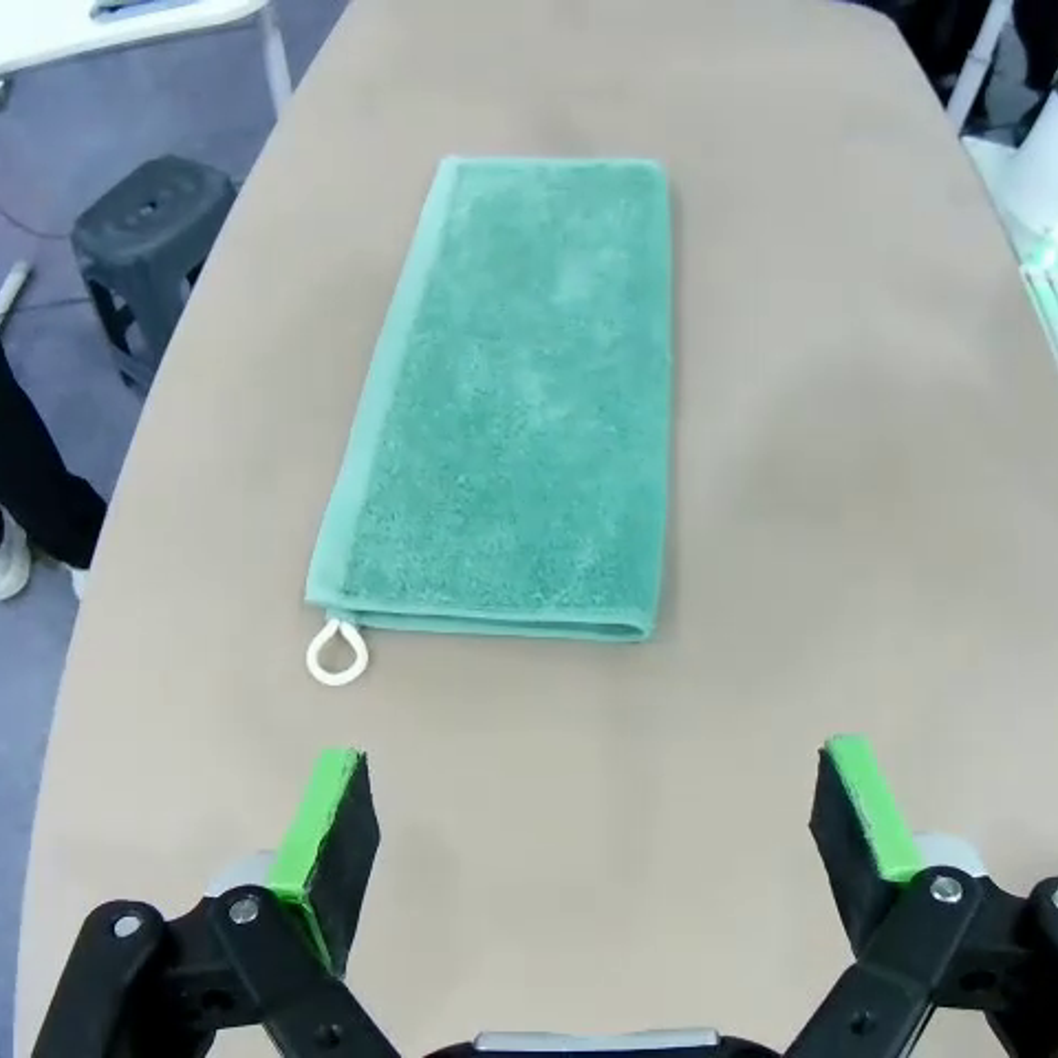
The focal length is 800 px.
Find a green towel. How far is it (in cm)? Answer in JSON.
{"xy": [499, 497], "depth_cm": 40.5}
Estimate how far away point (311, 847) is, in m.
0.106
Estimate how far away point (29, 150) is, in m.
1.957
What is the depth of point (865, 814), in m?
0.110
